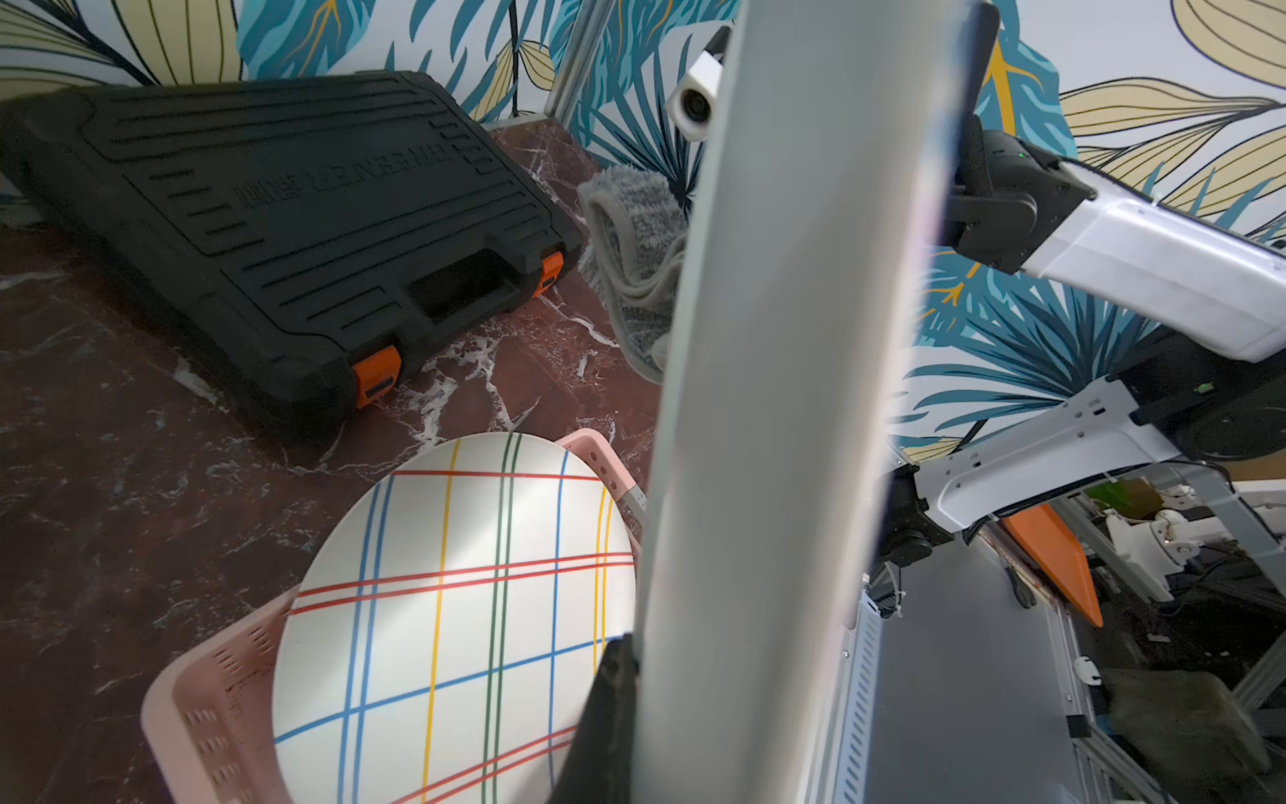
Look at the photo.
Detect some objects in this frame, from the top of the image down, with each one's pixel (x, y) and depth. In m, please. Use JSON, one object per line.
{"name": "black tool case", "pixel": [313, 243], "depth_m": 0.355}
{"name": "gray cloth", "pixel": [633, 259], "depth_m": 0.201}
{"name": "pink plastic basket", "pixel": [206, 721], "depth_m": 0.238}

